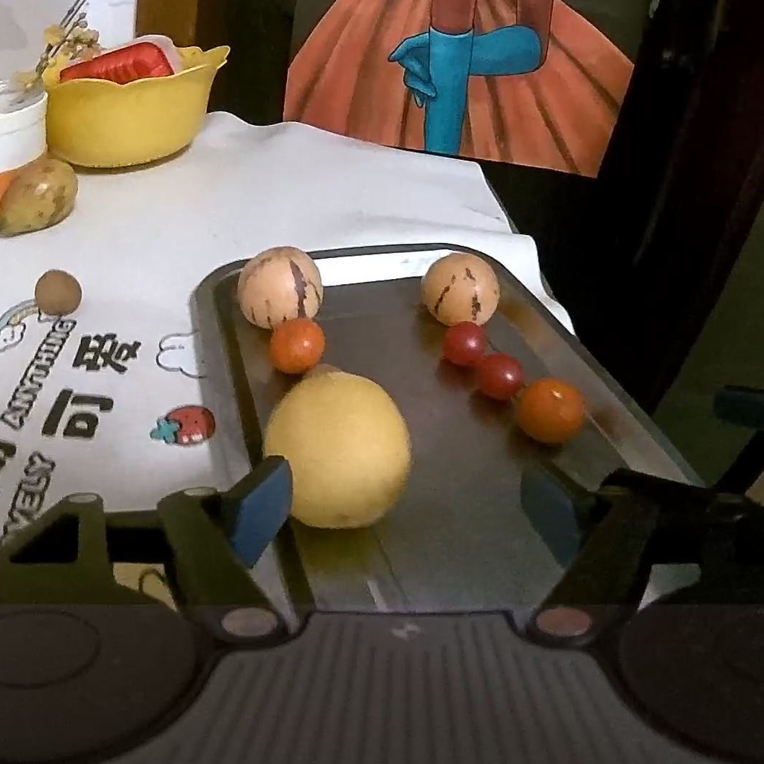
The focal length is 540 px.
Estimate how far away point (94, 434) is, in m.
0.214
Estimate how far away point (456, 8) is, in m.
0.732
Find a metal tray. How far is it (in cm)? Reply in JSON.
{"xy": [460, 544], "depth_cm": 20.6}
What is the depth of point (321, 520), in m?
0.183
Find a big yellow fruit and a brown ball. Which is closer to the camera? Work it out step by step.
Big yellow fruit: pixel (339, 430), depth: about 18.3 cm
Brown ball: pixel (58, 293), depth: about 26.2 cm
Comparison: 18.3 < 26.2
Closer: big yellow fruit
